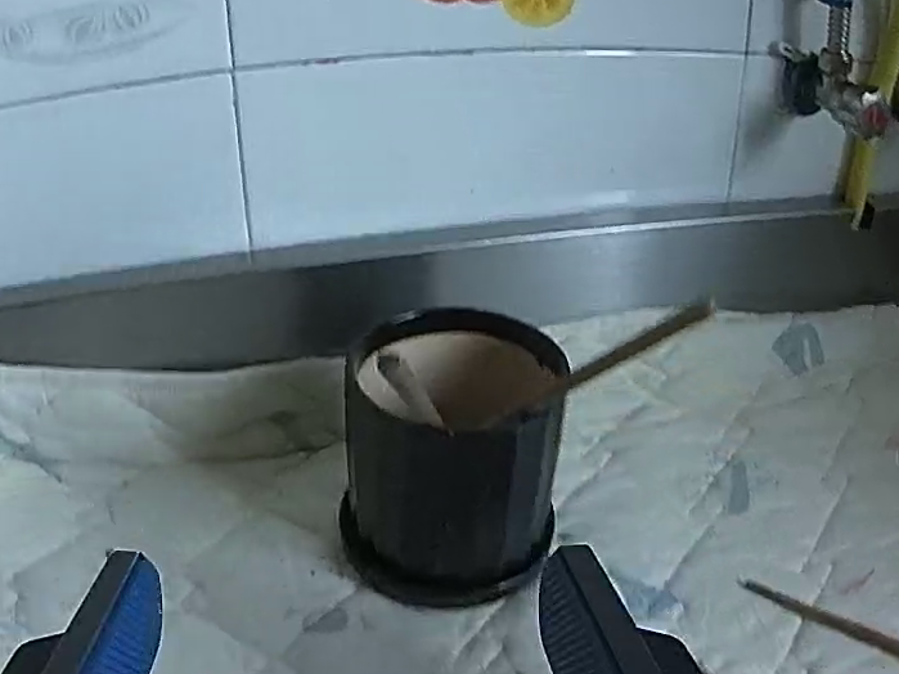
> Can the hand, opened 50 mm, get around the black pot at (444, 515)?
Nope.
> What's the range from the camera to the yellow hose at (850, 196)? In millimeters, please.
Approx. 510 mm.
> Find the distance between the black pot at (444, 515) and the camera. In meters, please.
Approx. 0.351 m.
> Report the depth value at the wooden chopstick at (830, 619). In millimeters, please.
Approx. 339 mm.
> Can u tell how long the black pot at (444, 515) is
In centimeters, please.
Approx. 14.9 cm.
